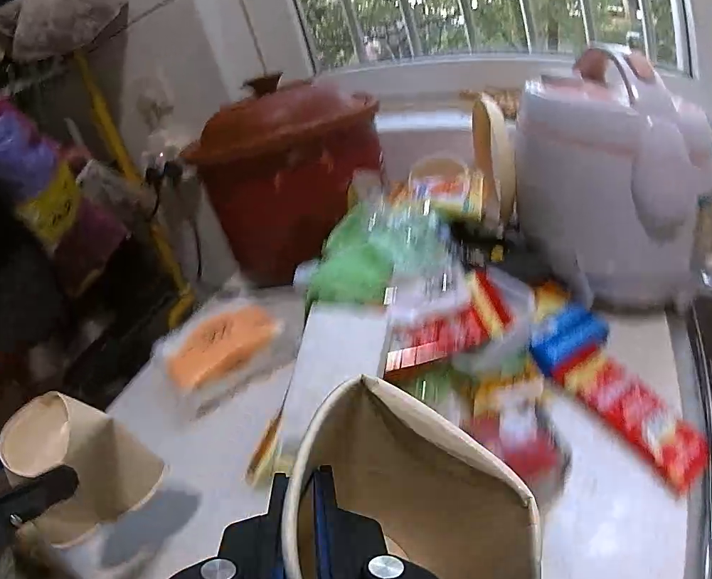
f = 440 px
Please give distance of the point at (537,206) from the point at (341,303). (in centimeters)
20.2
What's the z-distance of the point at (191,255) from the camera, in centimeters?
87.7
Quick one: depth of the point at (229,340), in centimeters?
37.5
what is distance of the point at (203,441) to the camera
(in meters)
0.337
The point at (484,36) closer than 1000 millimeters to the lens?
Yes.
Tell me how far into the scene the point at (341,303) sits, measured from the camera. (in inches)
13.5
